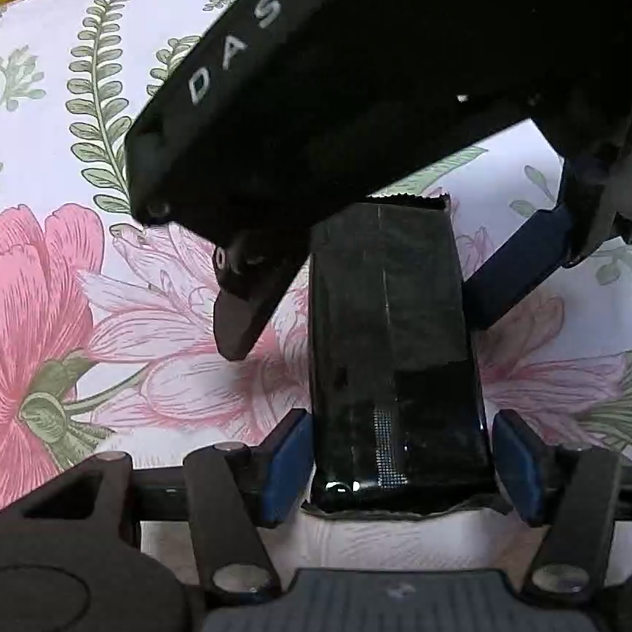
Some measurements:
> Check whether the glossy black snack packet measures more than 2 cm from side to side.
Yep.
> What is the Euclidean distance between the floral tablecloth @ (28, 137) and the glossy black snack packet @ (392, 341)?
21.6 cm.
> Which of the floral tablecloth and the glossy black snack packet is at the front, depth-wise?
The glossy black snack packet.
